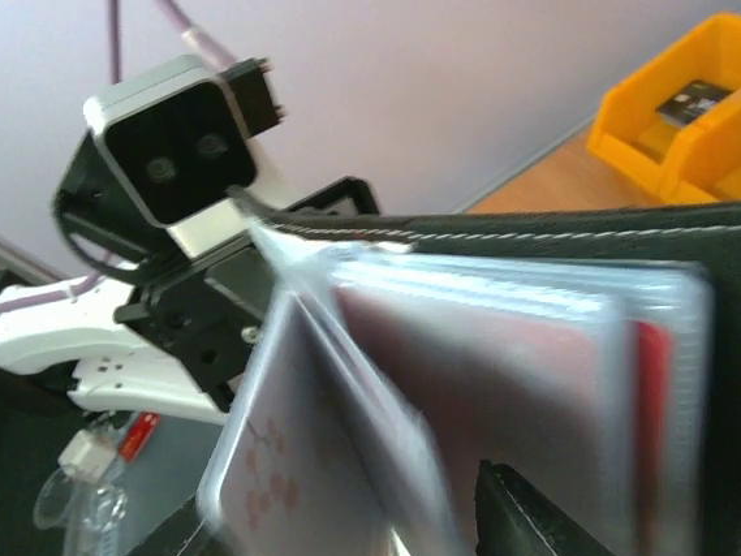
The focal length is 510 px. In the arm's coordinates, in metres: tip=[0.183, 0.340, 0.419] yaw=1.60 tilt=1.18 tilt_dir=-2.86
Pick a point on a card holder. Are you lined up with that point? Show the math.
Card holder: at (731, 240)
Where the gripper would land if lowered vertically: (368, 490)
Gap right in the image: about 0.065 m
Gap up in the image: about 0.016 m
Image right, in the arm's axes = (cos(yaw), sin(yaw)) = (cos(1.60), sin(1.60)) = (-0.029, 1.000)
Image up, in the arm's axes = (-sin(yaw), cos(yaw)) = (-1.000, -0.029)
Move = gap right * image right + gap up * image up = 0.065 * (-0.029, 1.000) + 0.016 * (-1.000, -0.029) = (-0.018, 0.065) m
New position = tip + move = (0.183, 0.340) + (-0.018, 0.065) = (0.165, 0.405) m
Length of the move = sqrt((-0.018)^2 + 0.065^2) = 0.067 m
Lined up (within 0.02 m)? 0.067 >= 0.02, so no
